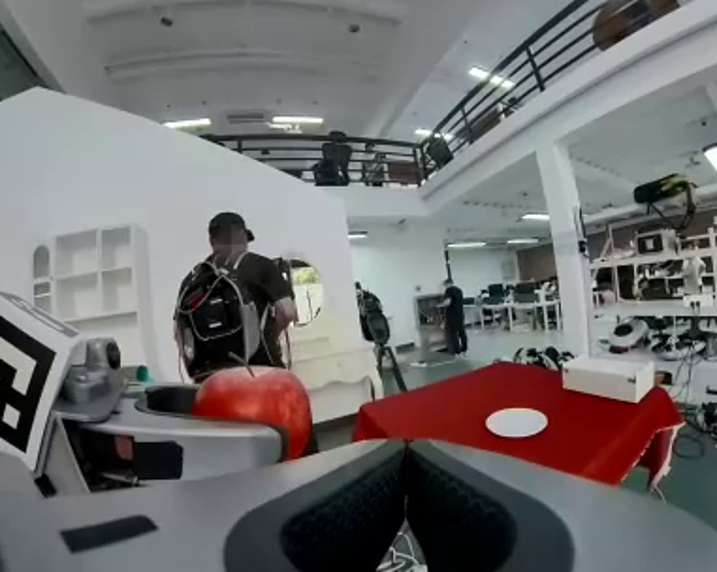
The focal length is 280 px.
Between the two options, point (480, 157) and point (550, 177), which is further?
point (480, 157)

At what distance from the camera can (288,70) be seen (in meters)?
5.26

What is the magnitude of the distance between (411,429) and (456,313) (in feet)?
13.99

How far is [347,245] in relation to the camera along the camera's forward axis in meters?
2.65

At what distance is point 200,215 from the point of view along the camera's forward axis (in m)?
2.06

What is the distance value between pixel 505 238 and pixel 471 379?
5.84m

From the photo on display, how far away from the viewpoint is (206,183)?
6.979 ft

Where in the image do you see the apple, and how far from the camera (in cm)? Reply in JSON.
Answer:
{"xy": [251, 401], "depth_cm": 18.5}

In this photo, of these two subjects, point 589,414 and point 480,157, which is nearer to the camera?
point 589,414

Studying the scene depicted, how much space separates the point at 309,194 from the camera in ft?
8.43

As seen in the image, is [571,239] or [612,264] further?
[571,239]

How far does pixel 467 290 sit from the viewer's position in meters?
6.03

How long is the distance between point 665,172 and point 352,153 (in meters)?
5.23

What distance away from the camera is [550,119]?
2.11 meters

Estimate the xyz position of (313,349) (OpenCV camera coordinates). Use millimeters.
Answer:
(-382, 518, 2360)

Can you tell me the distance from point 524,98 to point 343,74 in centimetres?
426.8

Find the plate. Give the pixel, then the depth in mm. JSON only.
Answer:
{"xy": [516, 422], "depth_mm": 592}

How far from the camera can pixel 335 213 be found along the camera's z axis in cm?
265.5

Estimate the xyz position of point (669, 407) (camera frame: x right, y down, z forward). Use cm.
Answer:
(86.6, 34.1, 47.4)
